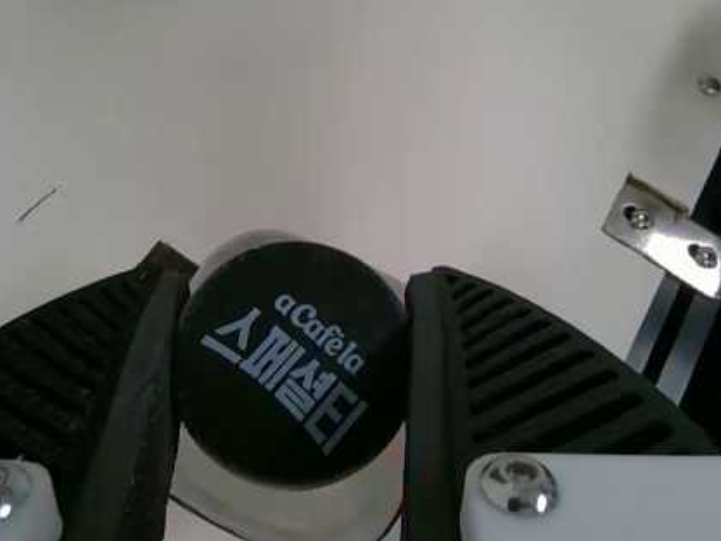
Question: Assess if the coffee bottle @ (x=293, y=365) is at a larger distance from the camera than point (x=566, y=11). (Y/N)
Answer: N.

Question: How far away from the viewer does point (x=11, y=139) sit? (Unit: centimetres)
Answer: 31.4 cm.

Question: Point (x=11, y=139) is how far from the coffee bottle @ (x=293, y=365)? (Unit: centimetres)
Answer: 27.0 cm.

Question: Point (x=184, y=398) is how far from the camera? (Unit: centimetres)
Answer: 10.6 cm.

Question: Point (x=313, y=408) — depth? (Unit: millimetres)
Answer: 107 mm.

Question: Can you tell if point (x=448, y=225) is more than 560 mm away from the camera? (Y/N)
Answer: N.

